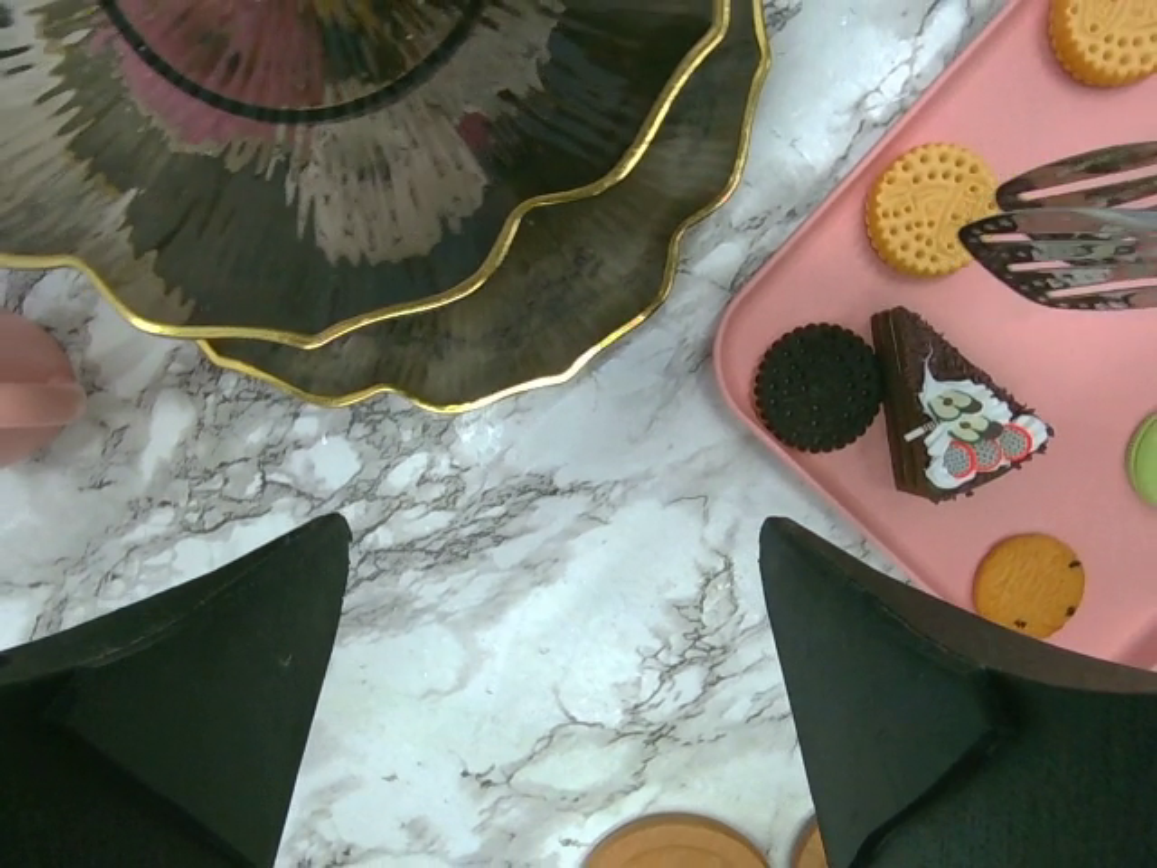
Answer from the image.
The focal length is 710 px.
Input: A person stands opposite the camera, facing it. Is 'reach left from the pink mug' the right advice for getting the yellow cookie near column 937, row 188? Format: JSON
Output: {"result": "yes"}
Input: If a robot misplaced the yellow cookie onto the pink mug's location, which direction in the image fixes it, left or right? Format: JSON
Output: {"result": "right"}
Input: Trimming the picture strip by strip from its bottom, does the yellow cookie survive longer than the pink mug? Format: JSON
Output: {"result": "yes"}
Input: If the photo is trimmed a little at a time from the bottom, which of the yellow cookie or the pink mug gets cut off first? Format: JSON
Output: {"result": "the pink mug"}
